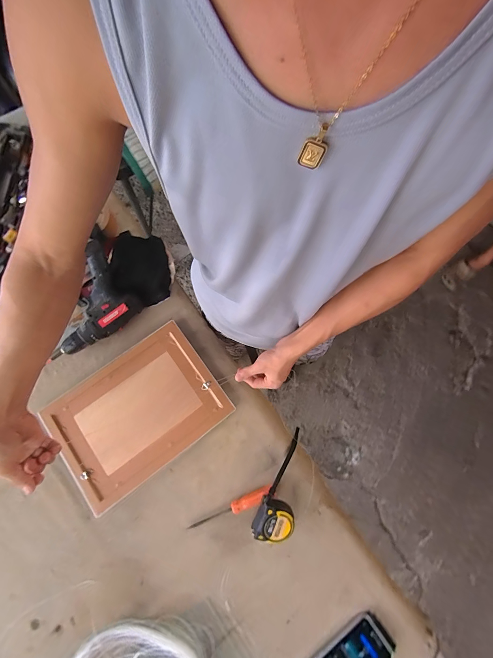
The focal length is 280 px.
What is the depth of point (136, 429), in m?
0.554
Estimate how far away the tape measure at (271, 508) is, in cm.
54.4
